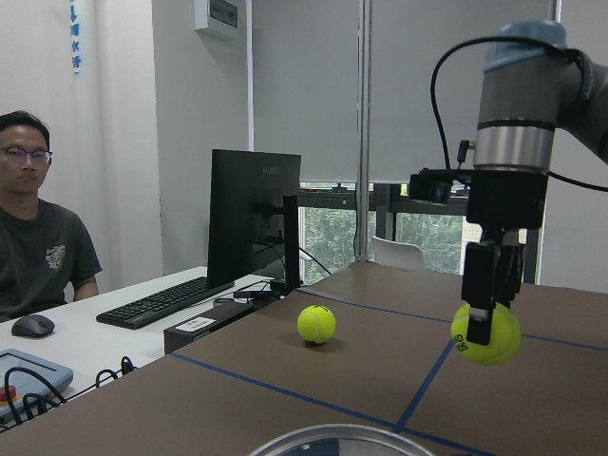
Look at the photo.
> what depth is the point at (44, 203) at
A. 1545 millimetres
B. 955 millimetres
A.
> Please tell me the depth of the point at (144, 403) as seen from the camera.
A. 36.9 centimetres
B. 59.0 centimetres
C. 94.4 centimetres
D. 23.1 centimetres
B.
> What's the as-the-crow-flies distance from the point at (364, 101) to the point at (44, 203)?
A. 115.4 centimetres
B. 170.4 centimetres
A.
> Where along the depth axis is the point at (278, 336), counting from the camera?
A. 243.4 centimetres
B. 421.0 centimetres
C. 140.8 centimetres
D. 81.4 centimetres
D.
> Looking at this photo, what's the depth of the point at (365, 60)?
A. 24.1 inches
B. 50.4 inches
B.
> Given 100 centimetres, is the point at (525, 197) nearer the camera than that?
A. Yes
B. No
A.
